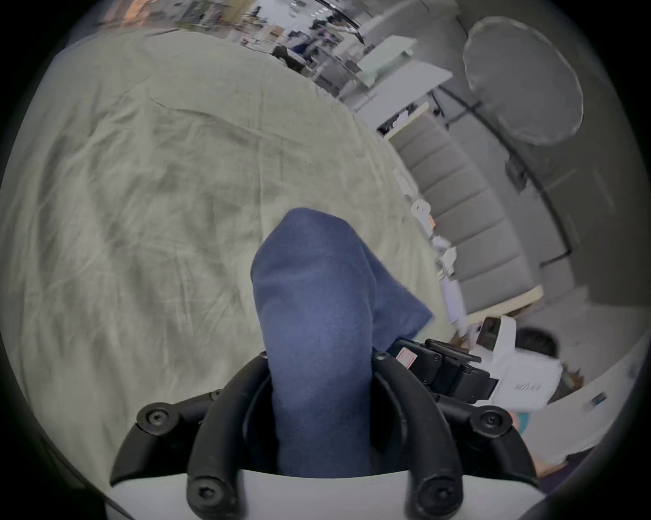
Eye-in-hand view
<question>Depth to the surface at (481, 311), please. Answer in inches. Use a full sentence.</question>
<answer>The depth of the surface at (481, 311) is 25.1 in.</answer>
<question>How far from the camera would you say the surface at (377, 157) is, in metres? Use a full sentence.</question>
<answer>Looking through the camera, the surface at (377, 157) is about 0.627 m away.</answer>
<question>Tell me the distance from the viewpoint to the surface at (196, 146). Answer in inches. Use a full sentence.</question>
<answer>The distance from the camera to the surface at (196, 146) is 5.5 in.</answer>
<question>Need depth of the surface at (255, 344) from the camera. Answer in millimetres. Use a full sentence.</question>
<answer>The depth of the surface at (255, 344) is 127 mm.</answer>
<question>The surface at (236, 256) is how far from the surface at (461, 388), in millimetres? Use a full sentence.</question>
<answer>The distance from the surface at (461, 388) to the surface at (236, 256) is 221 mm.</answer>
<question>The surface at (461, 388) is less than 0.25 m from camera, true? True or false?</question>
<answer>True</answer>
